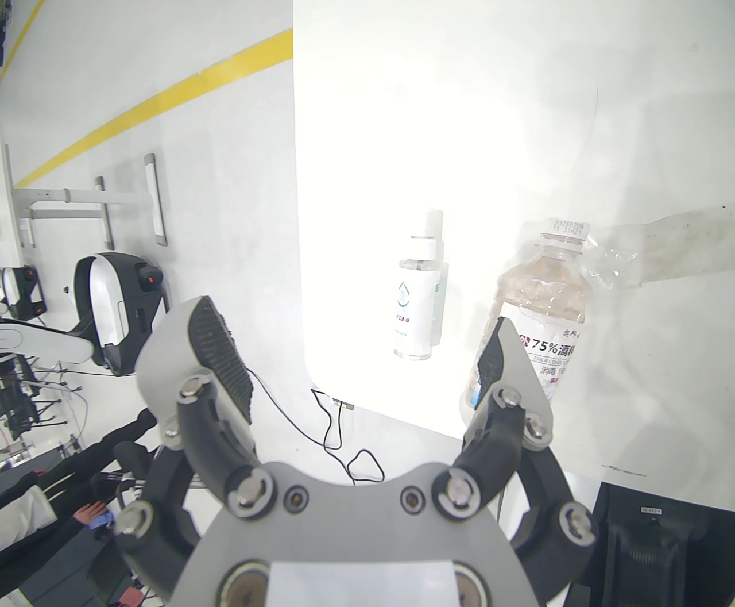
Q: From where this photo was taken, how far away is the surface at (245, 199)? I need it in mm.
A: 1188 mm.
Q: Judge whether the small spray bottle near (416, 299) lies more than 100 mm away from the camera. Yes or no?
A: yes
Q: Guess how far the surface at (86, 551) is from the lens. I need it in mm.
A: About 3454 mm.
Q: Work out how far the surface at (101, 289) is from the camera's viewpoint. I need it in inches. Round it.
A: It's roughly 55 in from the lens.
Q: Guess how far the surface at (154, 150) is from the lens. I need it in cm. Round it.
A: About 141 cm from the camera.
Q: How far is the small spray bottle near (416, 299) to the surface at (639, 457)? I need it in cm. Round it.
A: The distance is about 24 cm.
